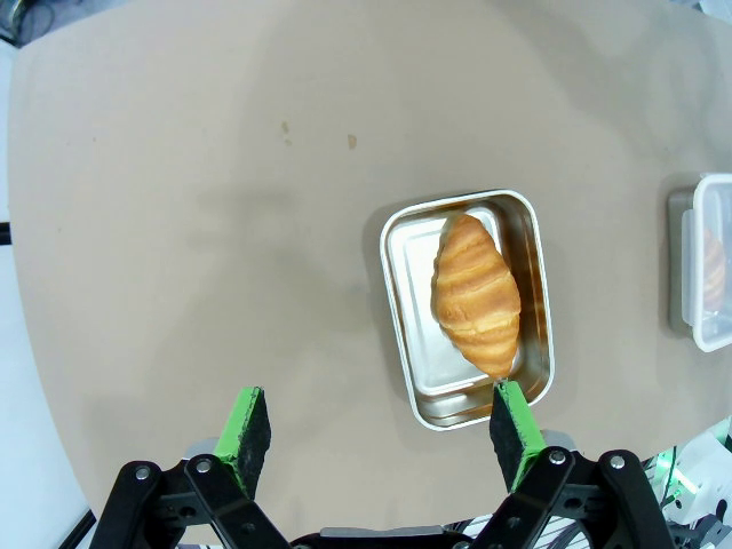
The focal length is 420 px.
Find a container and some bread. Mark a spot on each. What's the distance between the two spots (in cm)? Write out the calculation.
Container: at (700, 212), depth ≈ 31.1 cm
Bread: at (476, 297), depth ≈ 32.0 cm
Gap across the image ≈ 25.5 cm
Depth gap = 32.0 - 31.1 = 0.9 cm
Distance = sqrt(gap across the image^2 + depth gap^2) = sqrt(25.5^2 + 0.9^2) = 25.5 cm
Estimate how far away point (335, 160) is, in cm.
34.2
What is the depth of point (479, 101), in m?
0.343
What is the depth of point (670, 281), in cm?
38.1
